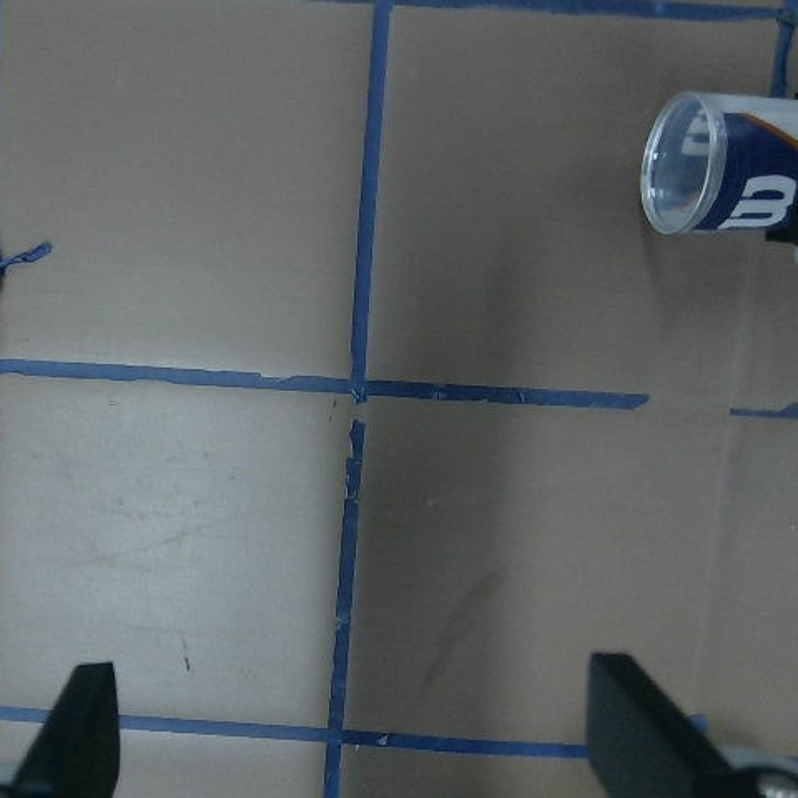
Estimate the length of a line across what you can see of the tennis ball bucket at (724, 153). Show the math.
True size ~ 7.0 cm
Edges: (720, 229), (731, 95)
Size in the image = sqrt((731 - 720)**2 + (229 - 95)**2) = 134 px
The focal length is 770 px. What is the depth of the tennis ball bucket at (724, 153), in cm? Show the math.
Depth = focal length * true size / size in the image = 770 * 7.0 / 134 = 40.2 cm
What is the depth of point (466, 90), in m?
0.471
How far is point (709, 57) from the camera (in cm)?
46.5
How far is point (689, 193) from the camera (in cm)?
42.6
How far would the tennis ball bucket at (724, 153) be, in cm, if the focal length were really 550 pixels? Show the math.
Depth = focal length * true size / size in the image = 550 * 7.0 / 134 = 28.7 cm
